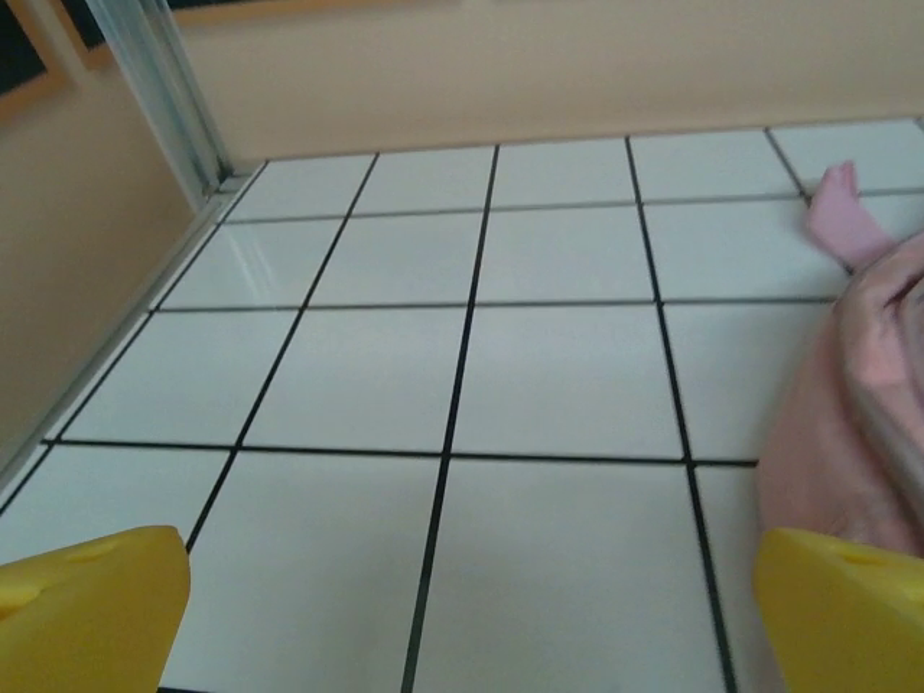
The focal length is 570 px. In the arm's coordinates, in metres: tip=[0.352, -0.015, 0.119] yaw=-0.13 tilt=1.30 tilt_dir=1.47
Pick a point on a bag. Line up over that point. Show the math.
Bag: at (852, 419)
Where the gripper would land: below the picture
Error right in the picture ≈ 0.114 m
Error up in the picture ≈ 0.069 m
Picture right, in the arm's axes = (cos(yaw), sin(yaw)) = (cos(-0.13), sin(-0.13)) = (0.992, -0.130)
Picture up, in the arm's axes = (-sin(yaw), cos(yaw)) = (0.130, 0.992)
Move = error right × picture right + error up × picture up = 0.114 × (0.992, -0.130) + 0.069 × (0.130, 0.992) = (0.122, 0.054) m
Goal = tip + move = (0.352, -0.015) + (0.122, 0.054) = (0.474, 0.039) m
Length of the move = √(0.122² + 0.054²) = 0.133 m
Lined up before the move (within 0.02 m)? 0.133 ≥ 0.02, so no
